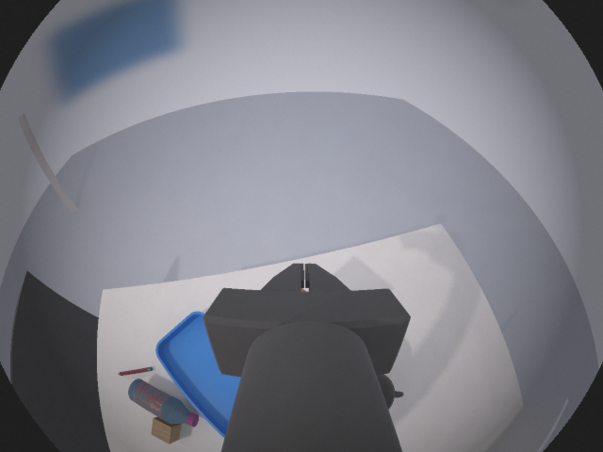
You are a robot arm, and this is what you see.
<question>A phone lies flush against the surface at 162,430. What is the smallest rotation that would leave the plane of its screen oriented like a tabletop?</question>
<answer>0 deg</answer>
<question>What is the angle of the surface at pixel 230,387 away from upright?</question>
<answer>90 deg</answer>
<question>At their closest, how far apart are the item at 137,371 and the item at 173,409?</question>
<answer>2.3 cm</answer>
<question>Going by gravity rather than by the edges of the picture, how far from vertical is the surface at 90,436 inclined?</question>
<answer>0 deg</answer>
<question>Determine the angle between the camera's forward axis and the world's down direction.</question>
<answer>39 deg</answer>
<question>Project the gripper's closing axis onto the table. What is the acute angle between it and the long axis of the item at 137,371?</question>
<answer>26 deg</answer>
